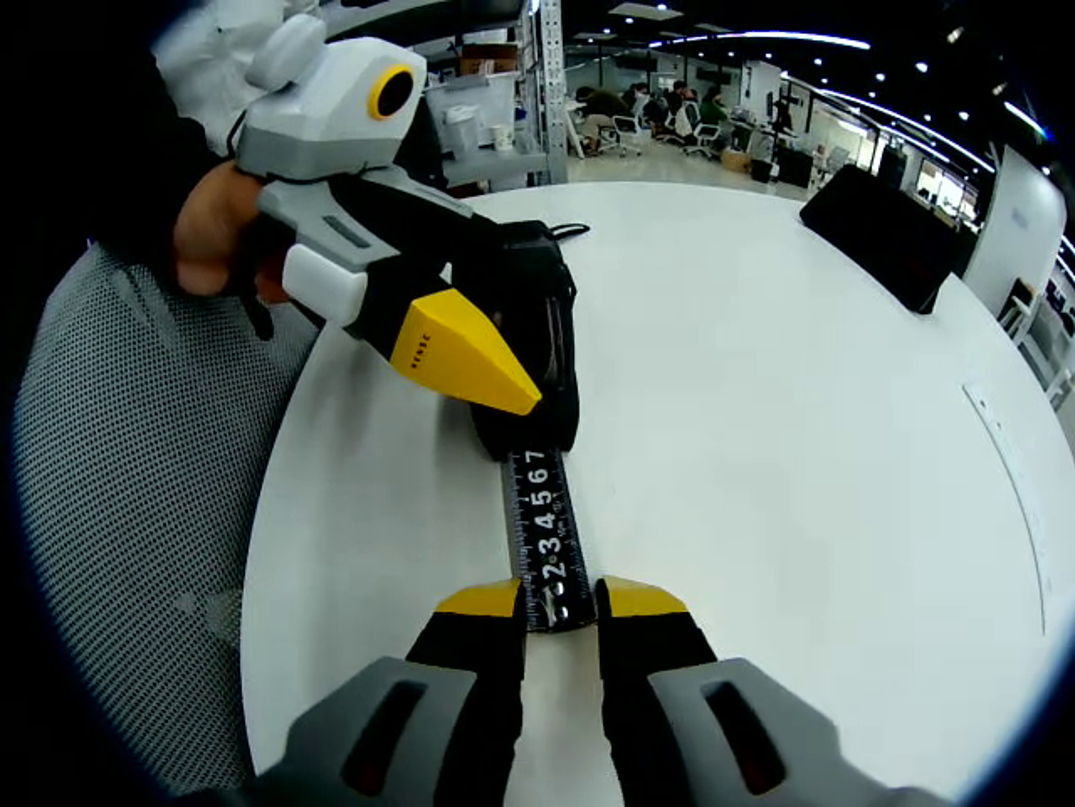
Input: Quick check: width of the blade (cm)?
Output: Approximately 2.3 centimeters.
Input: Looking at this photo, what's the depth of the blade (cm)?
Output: Approximately 12.9 centimeters.
